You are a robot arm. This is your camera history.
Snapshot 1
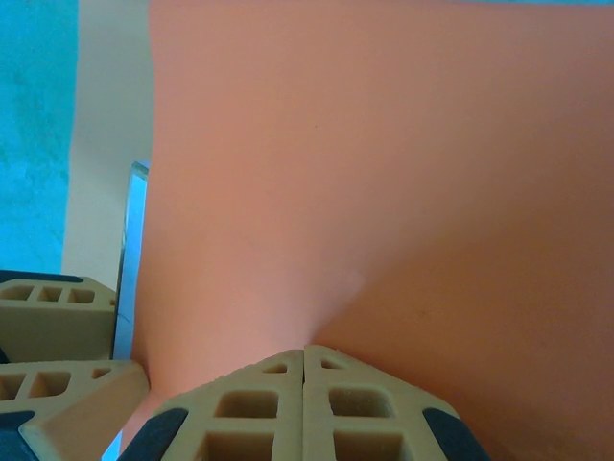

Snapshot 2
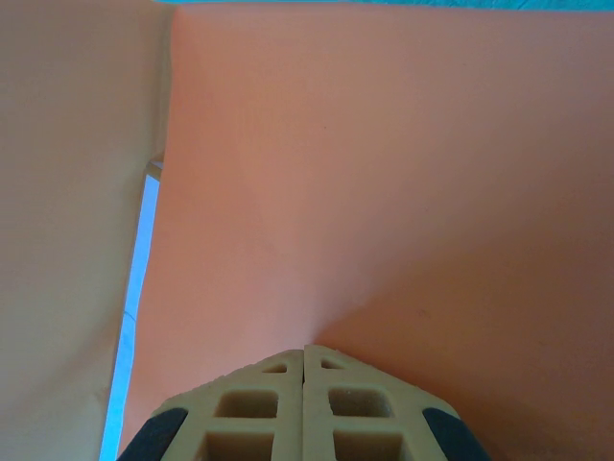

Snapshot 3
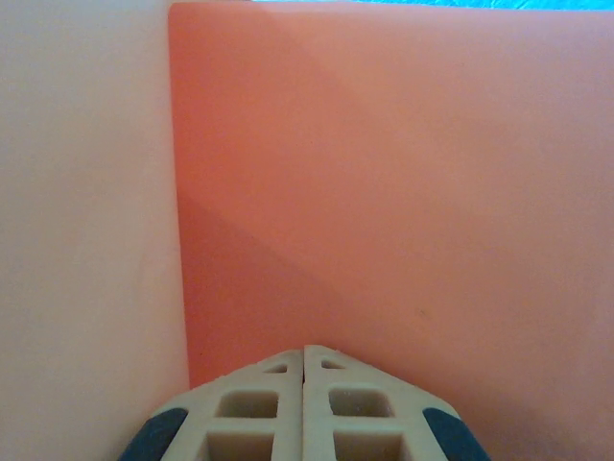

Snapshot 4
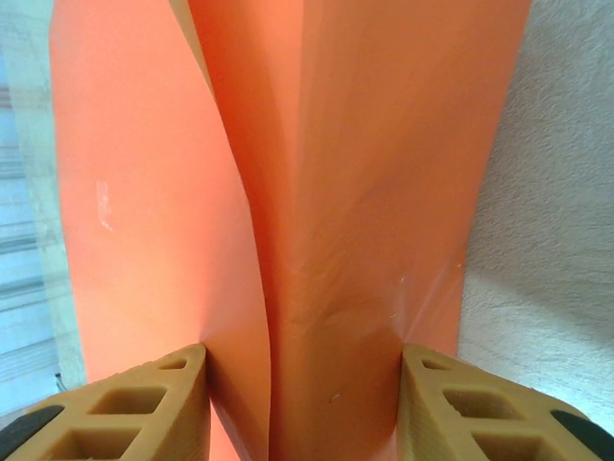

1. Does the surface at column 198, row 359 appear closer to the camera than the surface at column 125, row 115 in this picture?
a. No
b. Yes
b. Yes
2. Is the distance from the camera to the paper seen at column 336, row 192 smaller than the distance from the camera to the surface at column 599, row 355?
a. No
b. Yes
b. Yes
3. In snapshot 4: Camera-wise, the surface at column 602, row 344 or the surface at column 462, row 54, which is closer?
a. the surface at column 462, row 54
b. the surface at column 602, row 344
a. the surface at column 462, row 54
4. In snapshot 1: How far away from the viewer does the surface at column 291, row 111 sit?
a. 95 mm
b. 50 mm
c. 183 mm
a. 95 mm
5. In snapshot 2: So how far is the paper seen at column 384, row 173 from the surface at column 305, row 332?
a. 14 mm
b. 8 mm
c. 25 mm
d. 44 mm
d. 44 mm
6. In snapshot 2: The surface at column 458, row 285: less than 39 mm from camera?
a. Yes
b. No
b. No
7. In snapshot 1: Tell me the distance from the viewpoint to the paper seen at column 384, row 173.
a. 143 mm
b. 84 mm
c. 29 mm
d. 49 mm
b. 84 mm
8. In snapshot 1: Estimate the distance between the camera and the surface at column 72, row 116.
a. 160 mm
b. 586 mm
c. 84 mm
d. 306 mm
d. 306 mm
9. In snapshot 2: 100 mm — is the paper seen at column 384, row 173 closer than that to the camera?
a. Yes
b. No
a. Yes
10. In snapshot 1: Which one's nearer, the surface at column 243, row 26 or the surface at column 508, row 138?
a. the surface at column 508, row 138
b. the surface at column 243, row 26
a. the surface at column 508, row 138
